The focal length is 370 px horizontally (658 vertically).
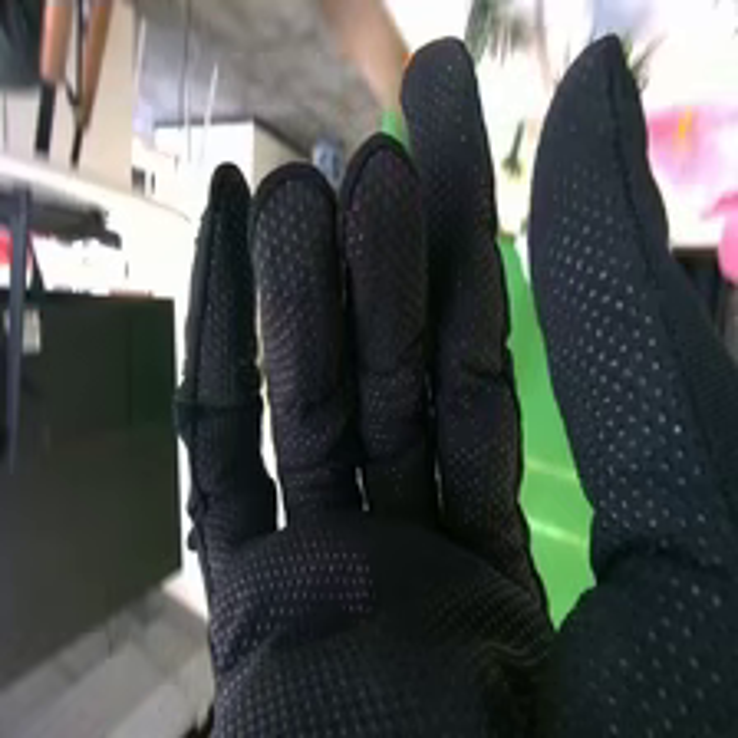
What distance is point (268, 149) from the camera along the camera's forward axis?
10.139 feet

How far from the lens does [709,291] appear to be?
2.312ft
